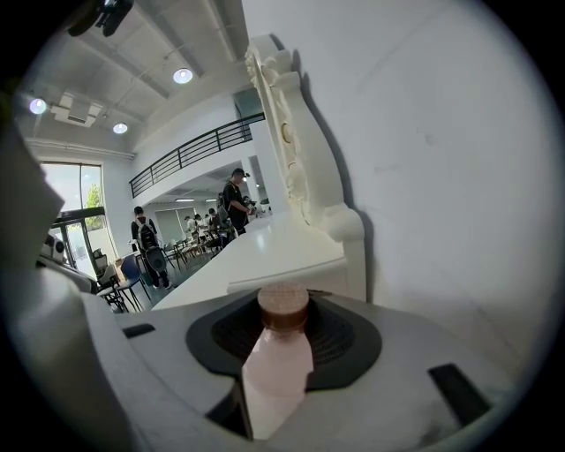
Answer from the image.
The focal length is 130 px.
Q: distance between the spot at (256,132) and the spot at (305,170), in meters? Just the number. 1.59
Q: distance between the spot at (245,119) and the spot at (280,179), in meters? Just the number. 3.44
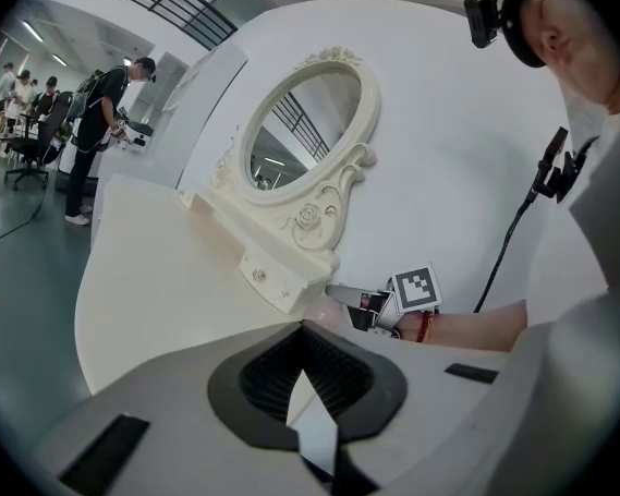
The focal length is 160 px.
Q: distance between the spot at (450,205) and the spot at (366,105), in meters? Just the number. 0.35
Q: distance between the spot at (213,322) and the spot at (213,222), in meters? Just the number. 0.37
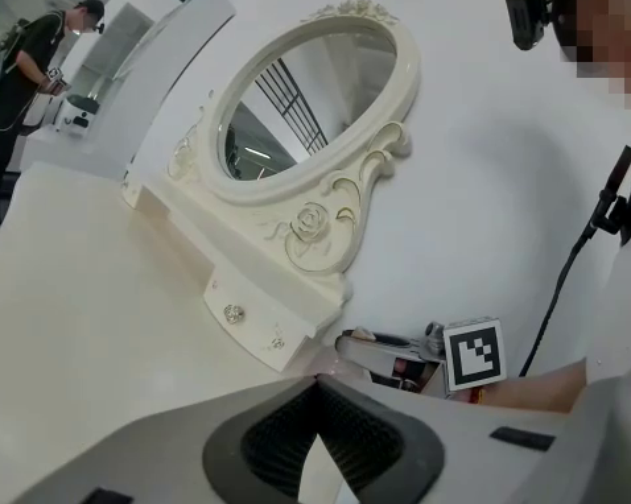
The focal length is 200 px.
Q: distance between the spot at (247,152) and the spot at (188,374), in meters? Just the number. 0.53
Q: distance between the spot at (479,297) and the spot at (318,327), in meters? Just the number. 0.29
